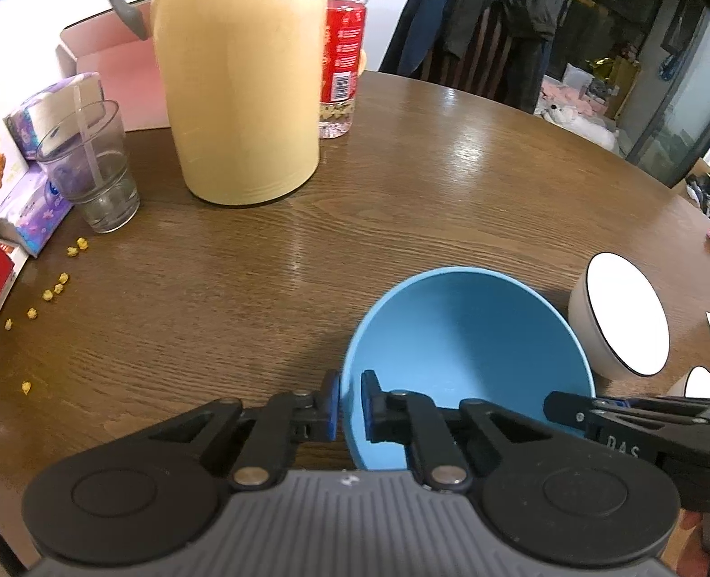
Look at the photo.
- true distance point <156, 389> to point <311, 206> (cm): 20.4
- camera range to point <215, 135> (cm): 22.8
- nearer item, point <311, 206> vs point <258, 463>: point <258, 463>
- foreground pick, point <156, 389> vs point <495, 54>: point <156, 389>
